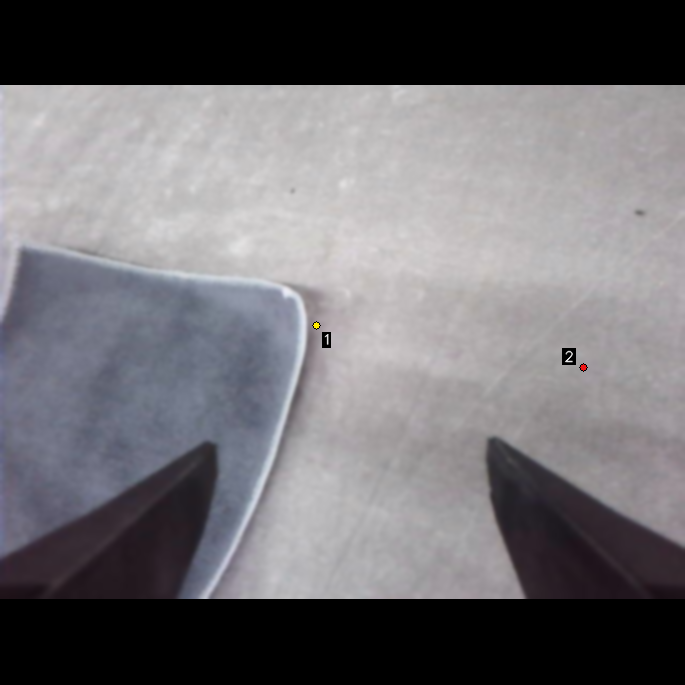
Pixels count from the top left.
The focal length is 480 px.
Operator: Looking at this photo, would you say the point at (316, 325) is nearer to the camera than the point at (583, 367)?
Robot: No.
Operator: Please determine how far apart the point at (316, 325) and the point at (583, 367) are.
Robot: 15.3 centimeters.
